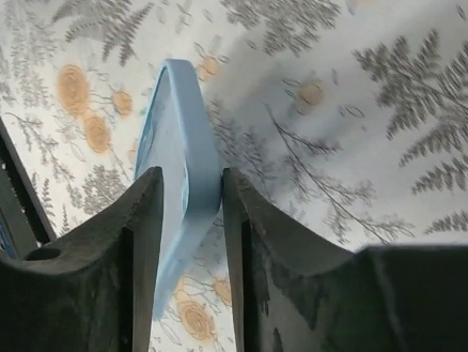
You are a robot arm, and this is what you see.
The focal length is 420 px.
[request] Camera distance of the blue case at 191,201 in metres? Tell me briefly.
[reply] I'd say 0.141m.
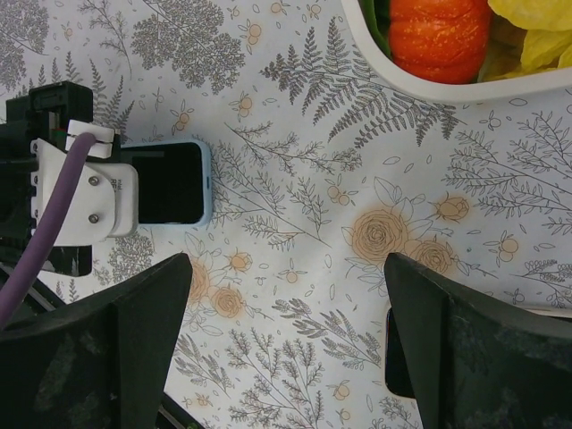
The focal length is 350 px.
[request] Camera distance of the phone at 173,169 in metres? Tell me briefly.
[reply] I'd say 0.304m.
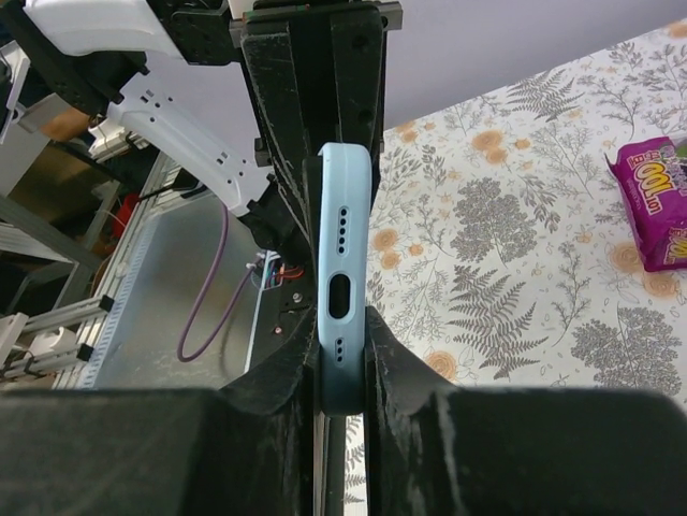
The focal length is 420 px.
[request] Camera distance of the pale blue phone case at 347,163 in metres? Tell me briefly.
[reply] I'd say 0.102m.
